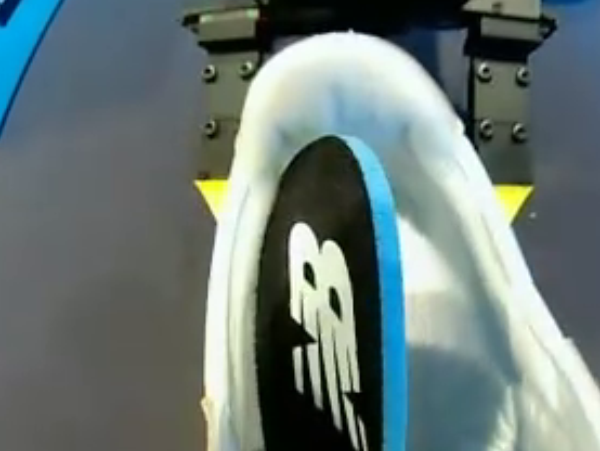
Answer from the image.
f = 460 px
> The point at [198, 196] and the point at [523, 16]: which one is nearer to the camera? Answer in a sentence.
The point at [523, 16] is nearer the lens.
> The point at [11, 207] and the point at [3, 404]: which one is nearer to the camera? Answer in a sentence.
The point at [3, 404] is nearer the lens.
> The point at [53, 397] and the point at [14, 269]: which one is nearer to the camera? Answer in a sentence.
The point at [53, 397] is nearer the lens.
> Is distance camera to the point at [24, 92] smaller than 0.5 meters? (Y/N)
Y
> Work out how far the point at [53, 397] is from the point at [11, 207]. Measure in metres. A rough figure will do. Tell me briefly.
Around 0.13 meters, point to point.
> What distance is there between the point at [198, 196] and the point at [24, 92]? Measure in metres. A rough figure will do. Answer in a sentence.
It's about 0.20 meters.
